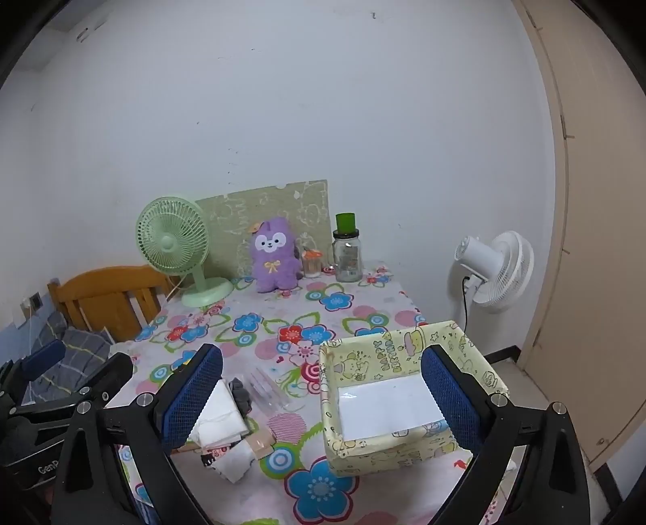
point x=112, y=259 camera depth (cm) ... 74.7
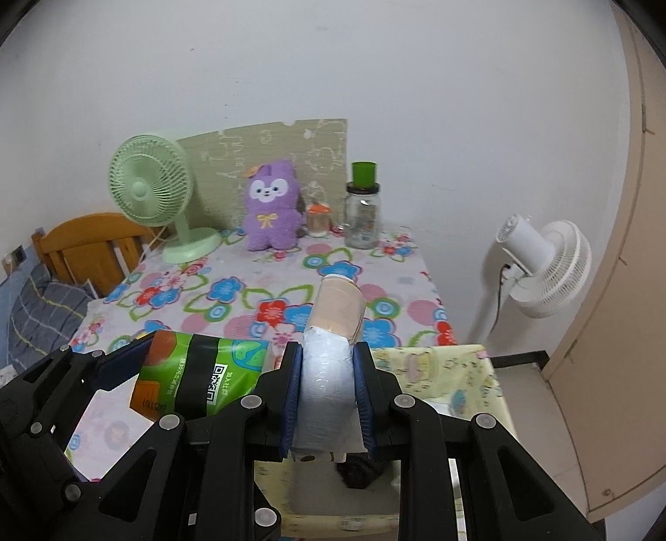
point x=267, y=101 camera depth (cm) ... 54.6
